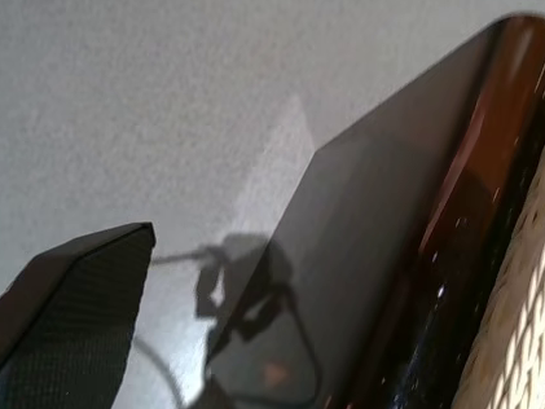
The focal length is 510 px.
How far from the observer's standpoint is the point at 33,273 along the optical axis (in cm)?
8.5

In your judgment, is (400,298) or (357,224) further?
(357,224)

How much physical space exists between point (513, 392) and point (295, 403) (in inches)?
5.01

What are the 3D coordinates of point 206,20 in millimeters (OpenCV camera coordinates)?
(-82, -229, 632)

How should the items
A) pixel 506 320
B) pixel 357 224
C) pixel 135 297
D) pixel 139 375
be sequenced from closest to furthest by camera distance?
pixel 135 297, pixel 506 320, pixel 357 224, pixel 139 375

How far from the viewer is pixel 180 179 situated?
1.935 ft

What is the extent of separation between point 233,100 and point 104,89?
151 millimetres

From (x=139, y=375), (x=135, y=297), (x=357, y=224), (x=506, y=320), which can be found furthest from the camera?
(x=139, y=375)

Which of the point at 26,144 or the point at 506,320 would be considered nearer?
the point at 506,320

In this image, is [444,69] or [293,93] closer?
[444,69]

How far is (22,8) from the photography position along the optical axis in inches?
24.57

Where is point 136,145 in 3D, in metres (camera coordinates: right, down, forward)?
(-0.155, -0.068, 0.594)

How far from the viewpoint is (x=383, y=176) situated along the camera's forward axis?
34.2 cm

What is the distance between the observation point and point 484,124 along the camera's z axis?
259 millimetres

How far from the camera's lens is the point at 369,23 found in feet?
2.102

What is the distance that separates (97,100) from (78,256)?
0.559 m

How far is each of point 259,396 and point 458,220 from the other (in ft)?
0.576

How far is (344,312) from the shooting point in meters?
0.277

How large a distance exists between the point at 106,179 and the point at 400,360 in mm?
444

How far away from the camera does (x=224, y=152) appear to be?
1.962 ft

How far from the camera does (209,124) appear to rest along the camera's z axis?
60.3 cm

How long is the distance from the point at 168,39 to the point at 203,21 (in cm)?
4.9

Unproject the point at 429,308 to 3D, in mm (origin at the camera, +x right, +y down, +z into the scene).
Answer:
(73, 48, 233)
